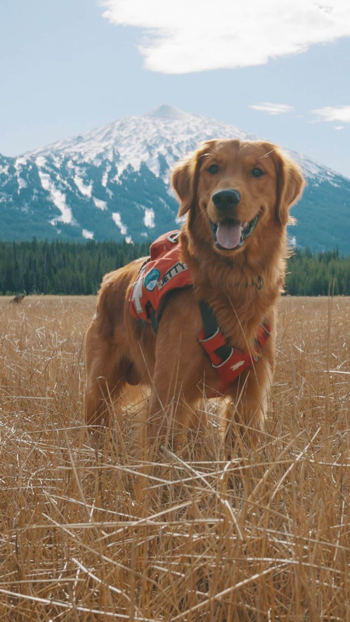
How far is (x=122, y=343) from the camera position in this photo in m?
3.80

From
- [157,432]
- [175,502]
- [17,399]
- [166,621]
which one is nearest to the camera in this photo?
[166,621]

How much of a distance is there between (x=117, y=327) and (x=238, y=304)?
39.9 inches

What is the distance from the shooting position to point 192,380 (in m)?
2.95

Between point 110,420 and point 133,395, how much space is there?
106 centimetres

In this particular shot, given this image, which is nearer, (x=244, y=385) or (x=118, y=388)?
(x=244, y=385)

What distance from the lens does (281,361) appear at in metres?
4.73

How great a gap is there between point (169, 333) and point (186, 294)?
25cm

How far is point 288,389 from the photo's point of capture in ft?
12.1

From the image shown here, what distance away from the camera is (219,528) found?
175 cm

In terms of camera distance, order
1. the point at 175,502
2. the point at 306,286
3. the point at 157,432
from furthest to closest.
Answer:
the point at 306,286, the point at 157,432, the point at 175,502

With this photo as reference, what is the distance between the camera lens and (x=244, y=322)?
3.11 meters

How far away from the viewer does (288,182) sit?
11.3ft

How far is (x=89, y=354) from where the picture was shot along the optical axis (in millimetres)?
3936

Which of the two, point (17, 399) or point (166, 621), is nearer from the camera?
point (166, 621)

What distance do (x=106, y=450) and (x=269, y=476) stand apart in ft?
2.21

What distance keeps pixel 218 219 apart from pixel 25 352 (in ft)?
7.85

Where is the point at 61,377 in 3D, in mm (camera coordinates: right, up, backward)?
(-827, -489, -4293)

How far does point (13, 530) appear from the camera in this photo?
73.1 inches

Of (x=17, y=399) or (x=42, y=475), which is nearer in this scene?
(x=42, y=475)

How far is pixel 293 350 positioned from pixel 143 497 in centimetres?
312

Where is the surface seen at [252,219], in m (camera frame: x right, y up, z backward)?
(0.41, 0.49, -3.13)

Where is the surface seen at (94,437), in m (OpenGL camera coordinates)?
(-0.45, -0.70, -3.28)
